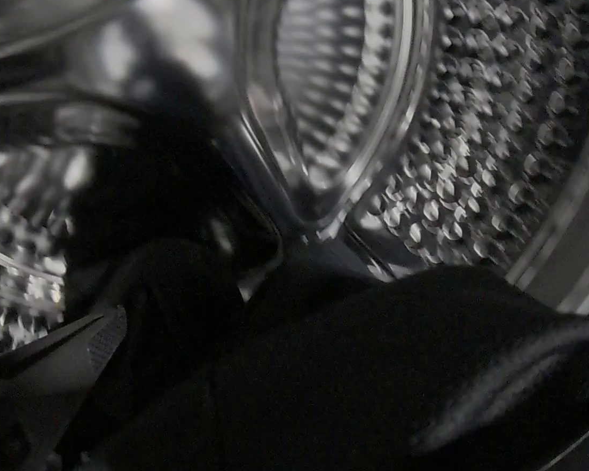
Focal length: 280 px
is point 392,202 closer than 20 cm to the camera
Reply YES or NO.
NO
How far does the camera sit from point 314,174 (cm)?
28.2
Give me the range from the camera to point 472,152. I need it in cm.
23.1
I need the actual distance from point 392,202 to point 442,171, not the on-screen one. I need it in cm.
6.3
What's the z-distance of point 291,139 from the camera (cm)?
21.8
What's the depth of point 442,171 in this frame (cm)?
25.6
